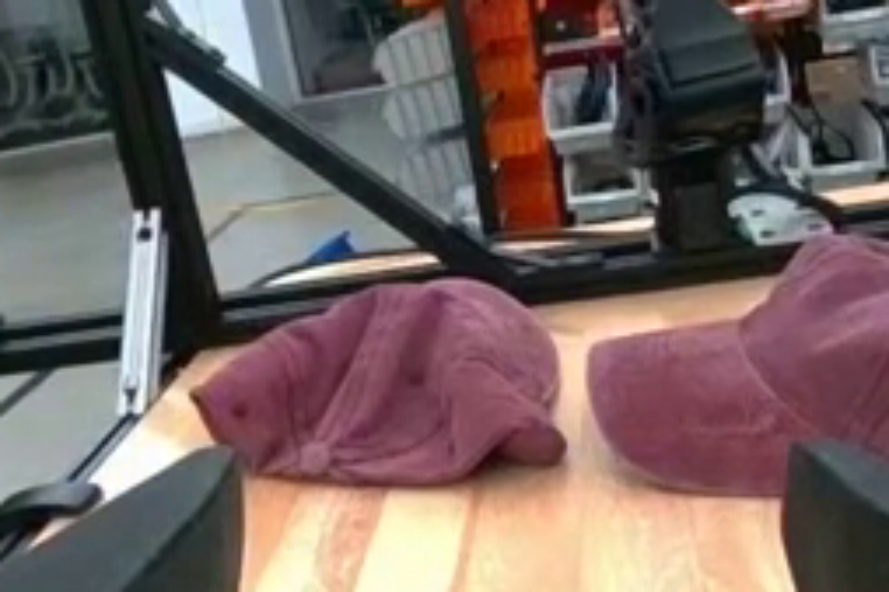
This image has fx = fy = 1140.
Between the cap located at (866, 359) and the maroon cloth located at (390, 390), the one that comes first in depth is the cap.
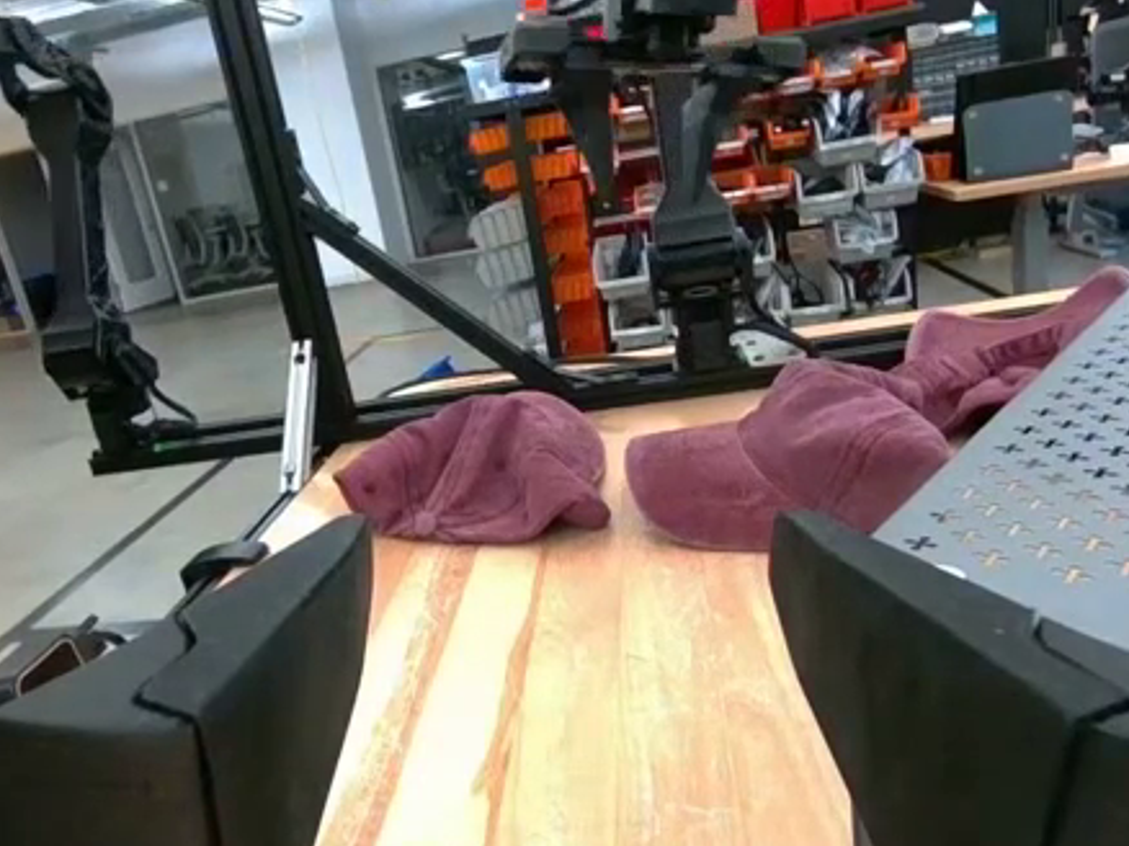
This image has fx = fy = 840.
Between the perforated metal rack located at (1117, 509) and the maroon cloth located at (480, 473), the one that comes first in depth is the perforated metal rack.
